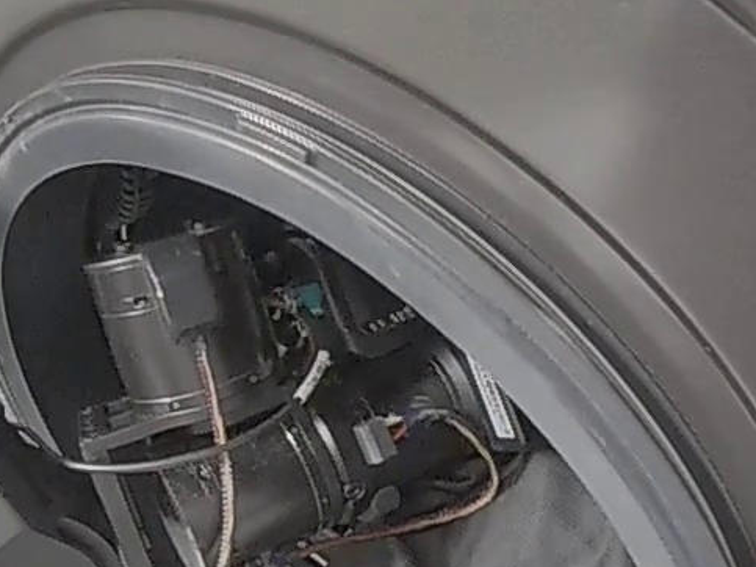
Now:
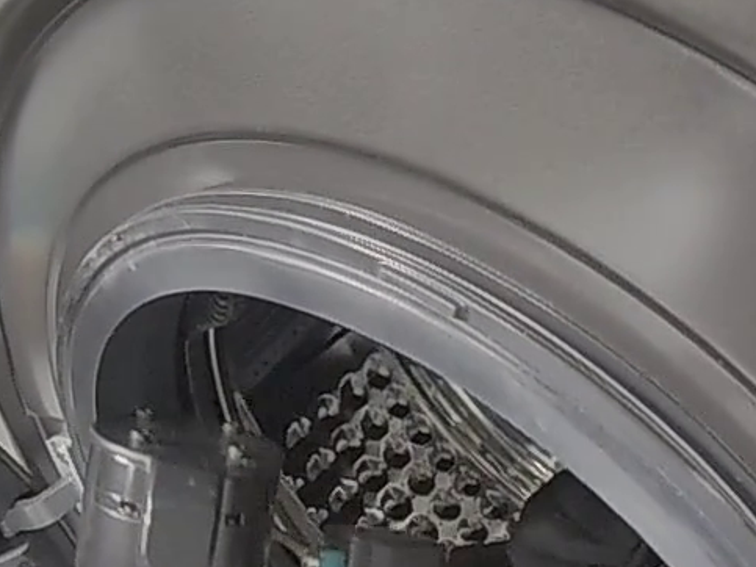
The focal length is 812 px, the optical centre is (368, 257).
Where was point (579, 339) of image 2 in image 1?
[444, 191]
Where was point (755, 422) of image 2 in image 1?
[616, 270]
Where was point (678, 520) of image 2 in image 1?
[545, 373]
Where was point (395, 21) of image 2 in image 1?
out of view
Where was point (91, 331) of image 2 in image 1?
out of view
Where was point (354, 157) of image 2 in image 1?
[227, 18]
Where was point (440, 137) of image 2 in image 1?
out of view
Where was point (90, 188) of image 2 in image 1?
out of view
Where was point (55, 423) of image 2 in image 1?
out of view
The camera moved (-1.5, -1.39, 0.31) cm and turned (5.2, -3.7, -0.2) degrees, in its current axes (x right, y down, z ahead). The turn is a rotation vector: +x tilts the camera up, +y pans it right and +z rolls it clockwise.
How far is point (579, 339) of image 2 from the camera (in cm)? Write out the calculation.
In image 1: (444, 191)
Lens distortion: small
With the camera's turn undone = (444, 191) rotated by (-5.2, 3.7, 0.2) degrees = (497, 265)
Shift in x = 497 − 579 = -82 px
Pixels from centre = 497 − 368 = 129 px
Depth = (focal length × move right − pixels from centre × move ahead) / shift = (812 × (-1.5) − 129 × 0.31) / (-82) = (-1218 − 39.99) / (-82) = -1257.99 / (-82) = 15.3 cm
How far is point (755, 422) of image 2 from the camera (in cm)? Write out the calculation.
In image 1: (616, 270)
Lens distortion: too large to triangulate
Depth by eye ≈ 13.2 cm
